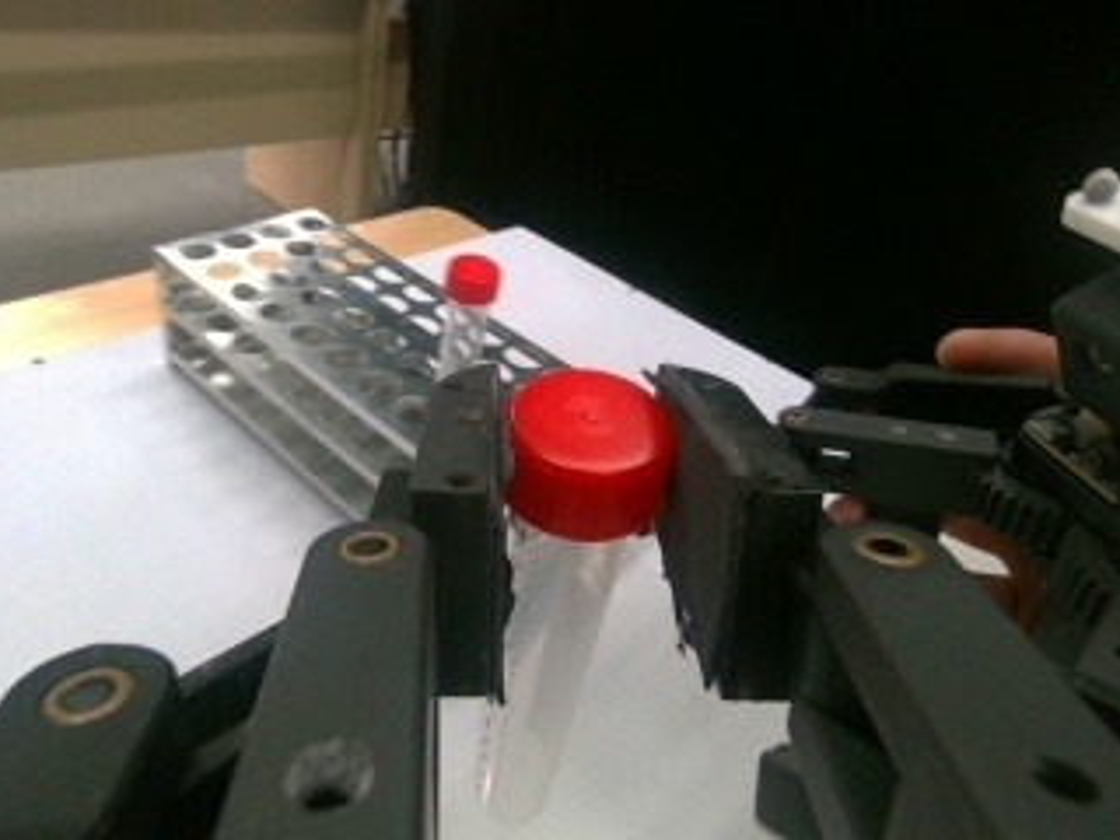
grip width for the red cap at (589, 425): 2 centimeters.
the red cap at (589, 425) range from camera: 10 centimeters.
